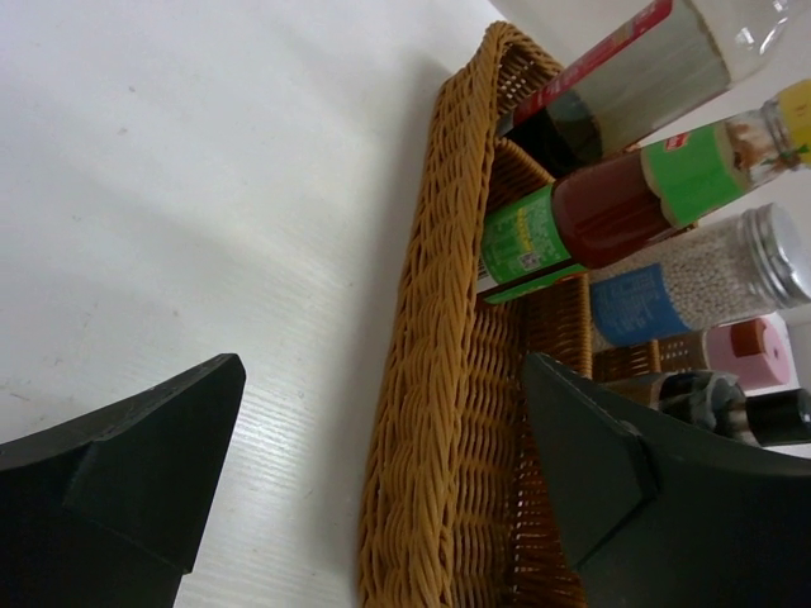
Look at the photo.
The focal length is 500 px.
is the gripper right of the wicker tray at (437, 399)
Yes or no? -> no
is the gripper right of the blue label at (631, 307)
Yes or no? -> no
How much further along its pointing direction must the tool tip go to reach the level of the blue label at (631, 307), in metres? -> 0.114
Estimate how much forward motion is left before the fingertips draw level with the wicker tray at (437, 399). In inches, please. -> 0.8
